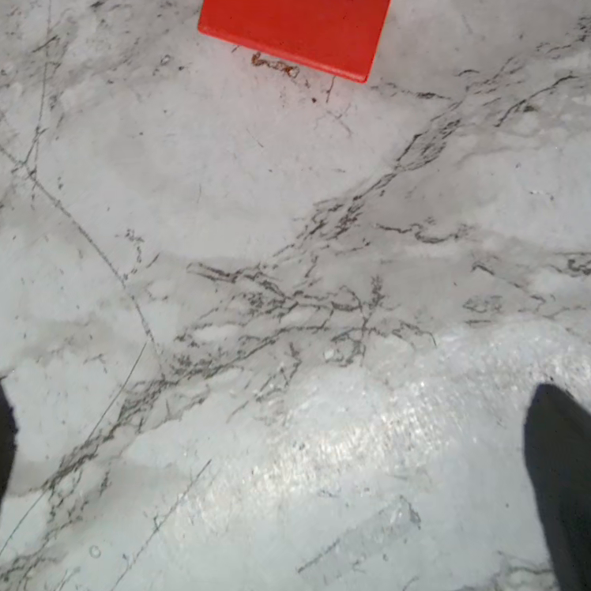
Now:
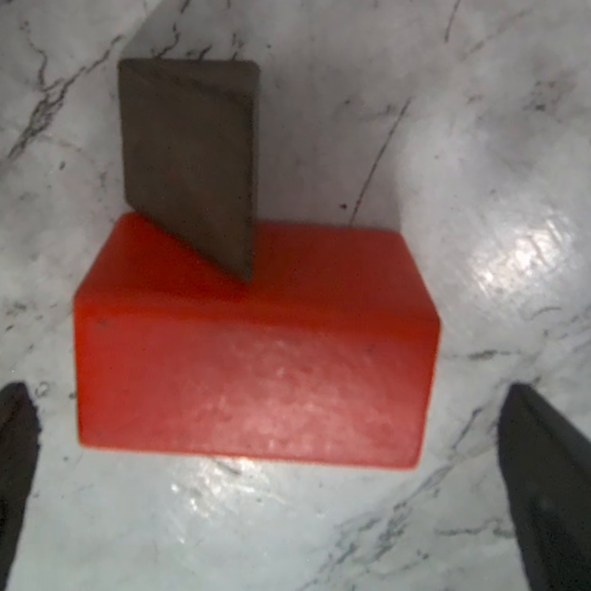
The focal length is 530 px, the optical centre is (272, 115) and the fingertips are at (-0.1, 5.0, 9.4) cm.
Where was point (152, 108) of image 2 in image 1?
out of view
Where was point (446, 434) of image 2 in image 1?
[395, 148]
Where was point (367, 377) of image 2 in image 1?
[347, 19]
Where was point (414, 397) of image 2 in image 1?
[371, 32]
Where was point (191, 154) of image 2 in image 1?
out of view
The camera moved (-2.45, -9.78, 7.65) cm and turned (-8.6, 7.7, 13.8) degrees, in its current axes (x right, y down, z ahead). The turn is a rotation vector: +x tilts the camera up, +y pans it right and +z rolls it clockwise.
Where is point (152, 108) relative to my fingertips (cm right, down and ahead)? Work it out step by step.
In image 1: out of view, so can't triangulate
Estimated depth ≈ 9.7 cm
Right of the camera = (x − centre x) × depth / focal length = (152 − 272) × 9.7 / 530 = -2.2 cm
Down from the camera = (y − centre y) × depth / focal length = (108 − 115) × 9.7 / 530 = -0.1 cm
From the fingertips = (right, down, depth) − fingertips = (-2.2, -0.1, 9.7) − (-0.1, 5.0, 9.4) = (-2.1, -5.1, 0.3) cm
If I closed now, would that point be between the fingertips? no
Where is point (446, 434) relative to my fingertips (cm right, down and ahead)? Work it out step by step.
In image 1: (395, 148)
Lens distortion: small
Without the rotation = (395, 148) rotated by (8.6, -7.7, -13.8) degrees = (318, 48)
Shift in y = 48 − 434 = -386 px
Pixels from centre = 48 − 115 = -67 px
Depth = (focal length × move down − pixels from centre × move ahead) / shift = (530 × (-9.78) − (-67) × 7.65) / (-386) = (-5183.4 − (-512.55)) / (-386) = -4670.85 / (-386) = 12.1 cm
Right of the camera ≈ 4.0 cm
Down from the camera ≈ 6.8 cm
From the fingertips = (right, down, depth) − fingertips = (4.0, 6.8, 12.1) − (-0.1, 5.0, 9.4) = (4.1, 1.8, 2.7) cm
If I closed now, would that point be between the fingertips? no
